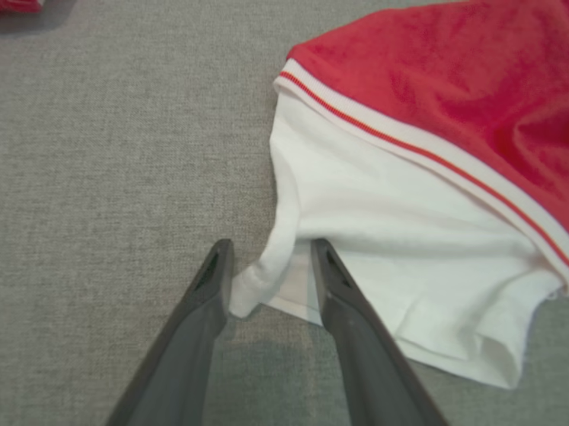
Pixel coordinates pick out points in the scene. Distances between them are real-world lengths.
The distance of pixel column 437, row 55 from pixel column 504, row 149 is about 5.3 cm.
The vector from pixel column 481, row 21 to pixel column 320, row 51 has a length of 7.5 cm.
From the lens, pixel column 320, row 51 is about 13.7 cm away.
From the viewpoint of this photo, pixel column 504, row 149 is 12.9 cm away.
The 3D distance between pixel column 383, row 144 and pixel column 448, row 161 comes to 2.9 cm.
Between pixel column 383, row 144 and pixel column 178, row 21, the one more in the foreground is pixel column 383, row 144.
The distance from the camera to pixel column 448, row 161 comes out to 12.5 cm.
